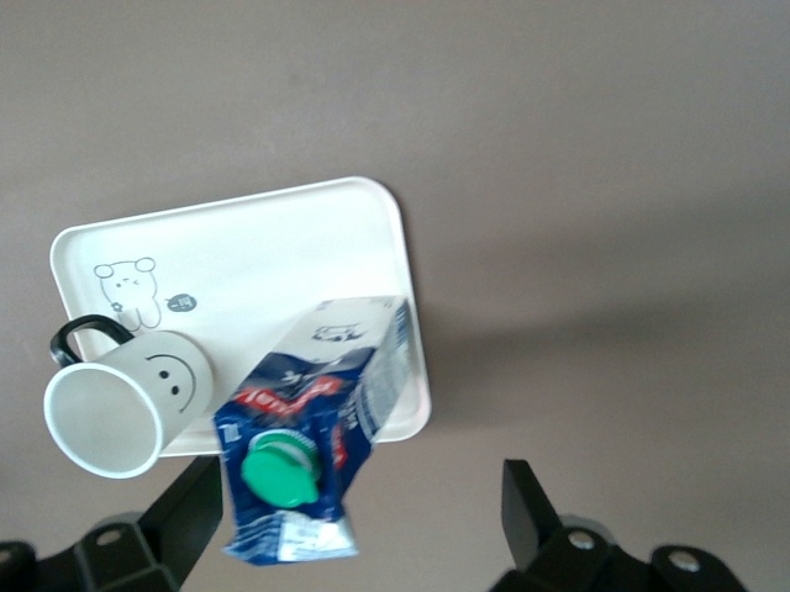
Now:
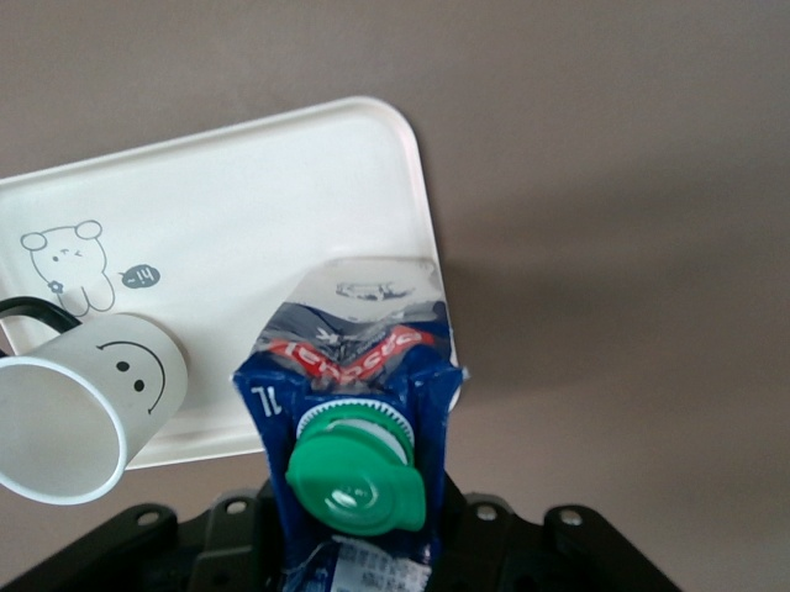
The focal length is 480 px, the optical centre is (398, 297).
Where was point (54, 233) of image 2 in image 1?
[119, 266]
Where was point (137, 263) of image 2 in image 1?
[180, 292]
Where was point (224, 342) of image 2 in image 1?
[241, 359]
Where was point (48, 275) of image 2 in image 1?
[112, 297]
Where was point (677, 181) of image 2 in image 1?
[612, 252]
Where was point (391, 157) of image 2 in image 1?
[380, 222]
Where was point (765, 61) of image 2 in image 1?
[681, 161]
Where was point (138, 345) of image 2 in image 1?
[176, 358]
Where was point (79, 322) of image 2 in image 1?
[133, 336]
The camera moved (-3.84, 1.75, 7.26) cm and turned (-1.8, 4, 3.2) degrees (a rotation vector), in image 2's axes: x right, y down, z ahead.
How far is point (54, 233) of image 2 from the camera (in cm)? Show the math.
Same point in image 1: (119, 266)
Lens distortion: small
Without the rotation = (119, 266) rotated by (1.8, -4, -3.2) degrees = (70, 266)
Shift in y = 266 - 233 = 33 px
Pixels from centre = 266 - 297 = -31 px
Depth = (focal length * move down - pixels from centre * move ahead) / shift = (480 * 1.75 - (-31) * 7.26) / 33 = (840 - (-225.06)) / 33 = 1065.06 / 33 = 32.3 cm
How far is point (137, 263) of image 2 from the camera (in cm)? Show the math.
Same point in image 1: (180, 292)
Lens distortion: small
Without the rotation = (180, 292) rotated by (1.8, -4, -3.2) degrees = (138, 290)
Shift in y = 290 - 263 = 27 px
Pixels from centre = 290 - 297 = -7 px
Depth = (focal length * move down - pixels from centre * move ahead) / shift = (480 * 1.75 - (-7) * 7.26) / 27 = (840 - (-50.82)) / 27 = 890.82 / 27 = 33.0 cm
